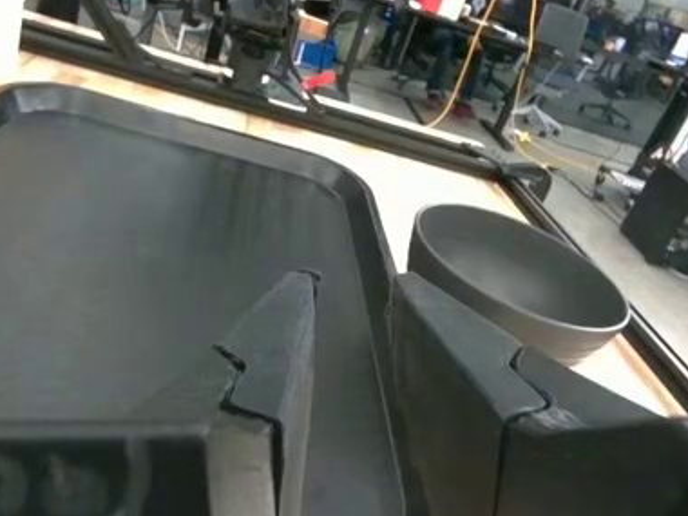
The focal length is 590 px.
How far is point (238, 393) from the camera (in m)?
0.064
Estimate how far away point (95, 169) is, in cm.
48.6
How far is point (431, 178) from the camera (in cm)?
72.8
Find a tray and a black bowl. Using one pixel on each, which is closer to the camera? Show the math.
Tray: pixel (19, 268), depth ≈ 34.7 cm
Black bowl: pixel (498, 263), depth ≈ 46.8 cm
Compare the depths: 34.7 < 46.8
Closer to the camera: tray
